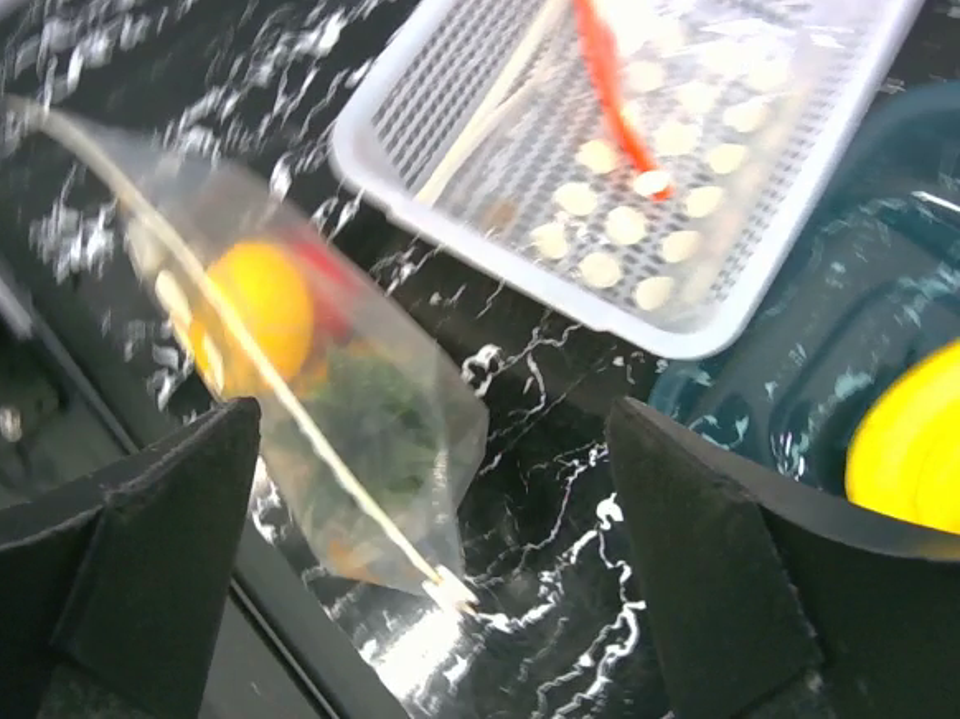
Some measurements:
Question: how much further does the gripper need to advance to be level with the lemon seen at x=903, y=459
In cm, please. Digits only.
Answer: 9.9

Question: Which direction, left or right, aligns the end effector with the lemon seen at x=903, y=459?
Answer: right

